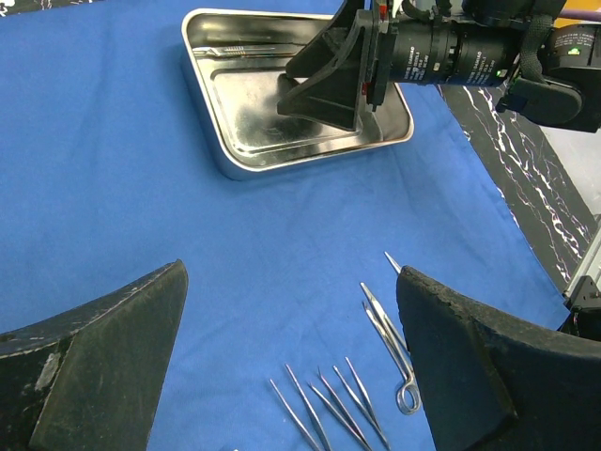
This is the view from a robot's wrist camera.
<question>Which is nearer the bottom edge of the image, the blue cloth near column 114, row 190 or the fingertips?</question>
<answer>The fingertips are nearer the bottom of the image than the blue cloth near column 114, row 190.</answer>
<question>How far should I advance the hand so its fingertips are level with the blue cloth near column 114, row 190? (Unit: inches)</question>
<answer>5.2 in forward.</answer>
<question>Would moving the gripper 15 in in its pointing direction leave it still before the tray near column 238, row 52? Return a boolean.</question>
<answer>false</answer>
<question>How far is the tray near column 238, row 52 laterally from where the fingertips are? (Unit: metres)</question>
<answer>Roughly 0.059 m left for the tray near column 238, row 52.</answer>
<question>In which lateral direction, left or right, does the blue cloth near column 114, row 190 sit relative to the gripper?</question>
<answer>My answer: left.</answer>
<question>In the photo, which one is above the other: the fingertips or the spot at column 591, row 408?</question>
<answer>The fingertips appear above the spot at column 591, row 408 in the photo.</answer>
